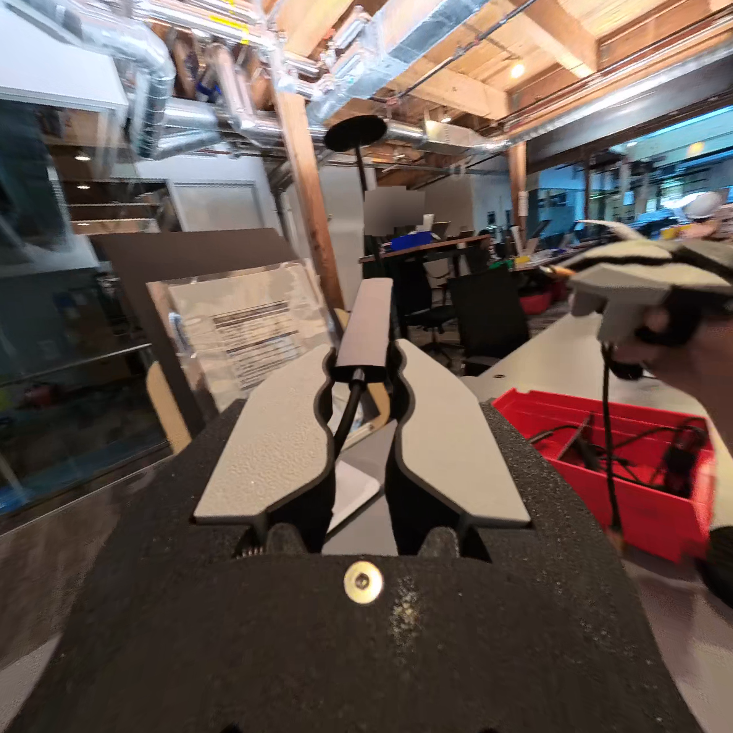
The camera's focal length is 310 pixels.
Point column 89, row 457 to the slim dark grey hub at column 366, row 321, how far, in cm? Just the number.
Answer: 364
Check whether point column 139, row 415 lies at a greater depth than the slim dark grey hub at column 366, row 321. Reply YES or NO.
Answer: YES
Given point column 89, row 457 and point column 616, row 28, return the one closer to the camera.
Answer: point column 89, row 457
